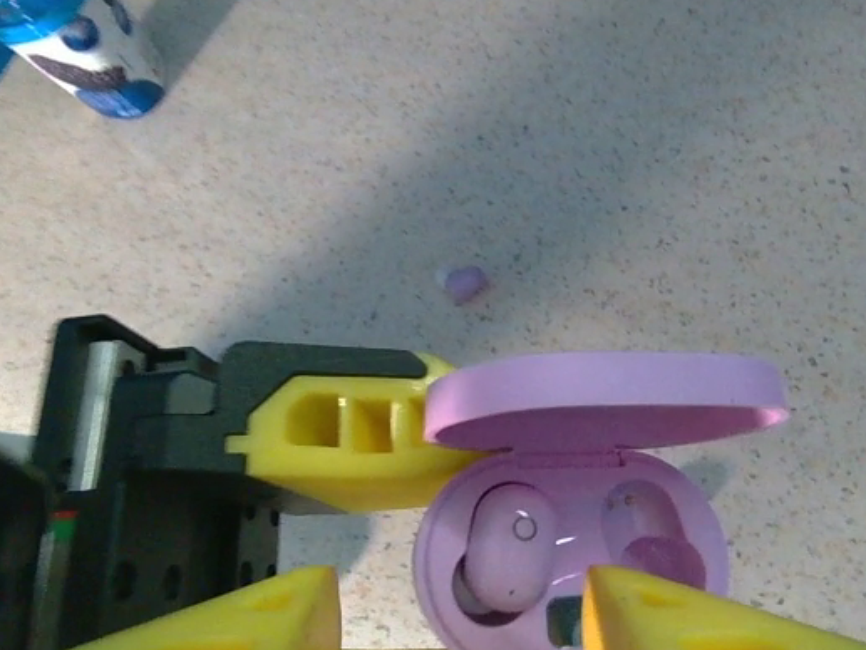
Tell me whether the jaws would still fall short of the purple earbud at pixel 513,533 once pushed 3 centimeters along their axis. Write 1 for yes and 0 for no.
0

